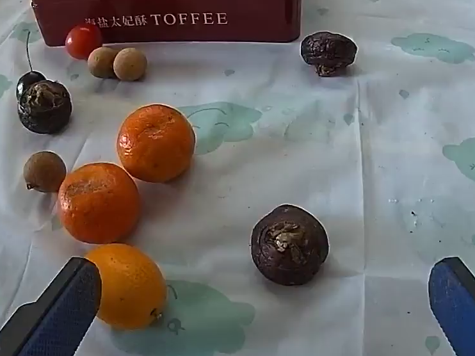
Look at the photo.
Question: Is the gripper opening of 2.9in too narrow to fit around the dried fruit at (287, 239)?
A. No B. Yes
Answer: A.

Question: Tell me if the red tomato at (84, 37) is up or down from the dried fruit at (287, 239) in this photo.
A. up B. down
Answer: A.

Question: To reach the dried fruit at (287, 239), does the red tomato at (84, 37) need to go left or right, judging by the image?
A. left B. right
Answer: B.

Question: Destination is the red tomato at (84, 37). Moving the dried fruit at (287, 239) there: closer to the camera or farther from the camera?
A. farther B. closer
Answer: A.

